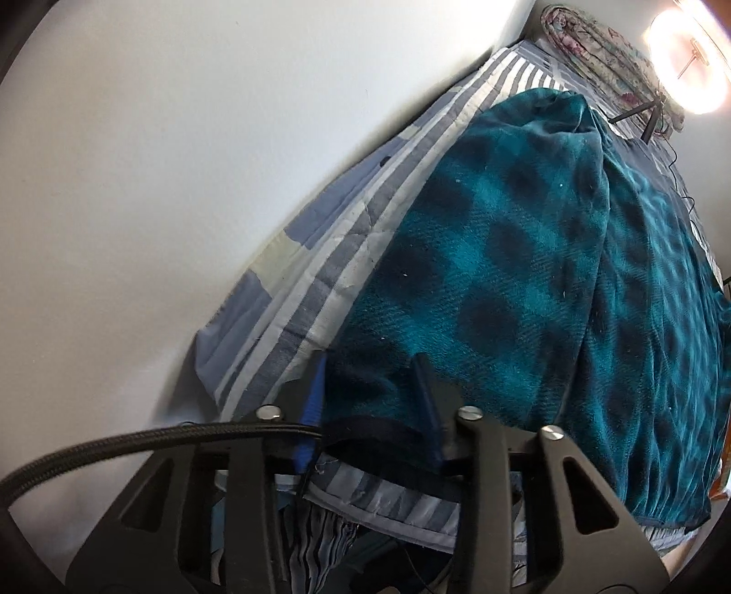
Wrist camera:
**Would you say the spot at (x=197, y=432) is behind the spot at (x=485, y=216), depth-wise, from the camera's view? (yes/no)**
No.

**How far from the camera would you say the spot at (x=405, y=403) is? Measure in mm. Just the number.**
109

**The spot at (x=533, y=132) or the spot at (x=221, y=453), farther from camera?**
spot at (x=533, y=132)

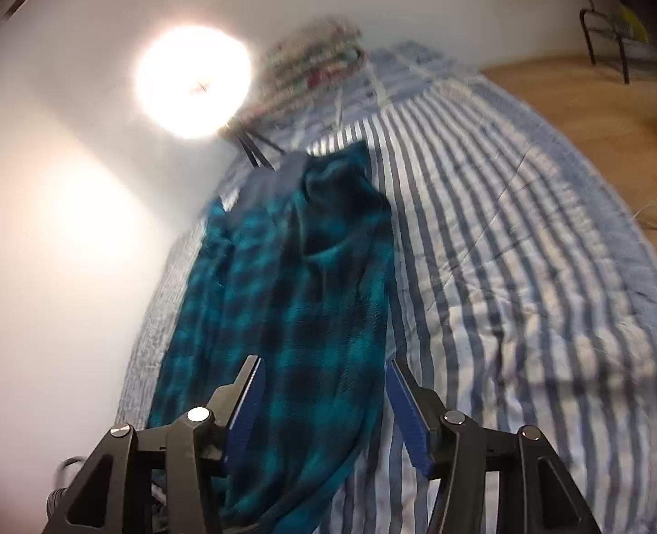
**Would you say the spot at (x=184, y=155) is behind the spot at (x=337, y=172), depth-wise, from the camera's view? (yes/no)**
Yes.

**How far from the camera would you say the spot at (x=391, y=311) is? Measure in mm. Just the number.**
261

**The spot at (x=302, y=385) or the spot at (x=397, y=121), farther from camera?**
spot at (x=397, y=121)

